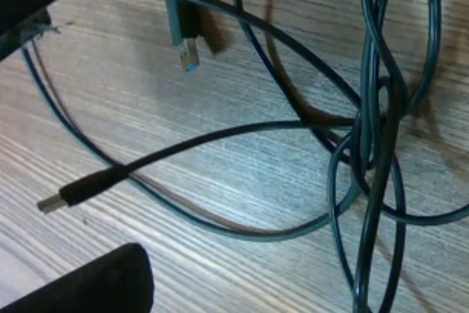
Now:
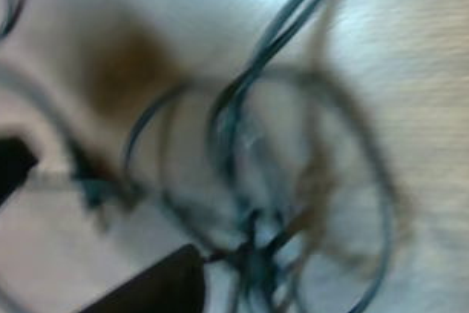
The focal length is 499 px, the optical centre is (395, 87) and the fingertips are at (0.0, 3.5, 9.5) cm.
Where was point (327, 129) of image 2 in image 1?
out of view
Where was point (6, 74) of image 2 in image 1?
out of view
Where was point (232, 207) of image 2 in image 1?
[340, 70]
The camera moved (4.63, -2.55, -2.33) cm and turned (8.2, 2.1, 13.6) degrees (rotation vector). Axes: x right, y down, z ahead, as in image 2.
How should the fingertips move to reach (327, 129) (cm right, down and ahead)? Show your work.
Match in image 1: out of view, so can't triangulate
Depth by eye ~ 19.6 cm
Right of the camera = (x - centre x) * depth / focal length = (327 - 395) * 19.6 / 499 = -2.7 cm
Down from the camera = (y - centre y) * depth / focal length = (129 - 87) * 19.6 / 499 = 1.6 cm
Offset = (right, down, depth) - fingertips = (-2.7, 1.6, 19.6) - (0.0, 3.5, 9.5) = (-2.7, -1.9, 10.1) cm
Between the fingers? no
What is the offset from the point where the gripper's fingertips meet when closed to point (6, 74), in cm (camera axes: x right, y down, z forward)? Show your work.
Match in image 1: out of view, so can't triangulate
Depth by eye ~ 25.7 cm
Right of the camera ~ -20.3 cm
Down from the camera ~ -0.7 cm
Offset = (right, down, depth) - fingertips = (-20.3, -0.7, 25.7) - (0.0, 3.5, 9.5) = (-20.3, -4.2, 16.2) cm
Between the fingers? no
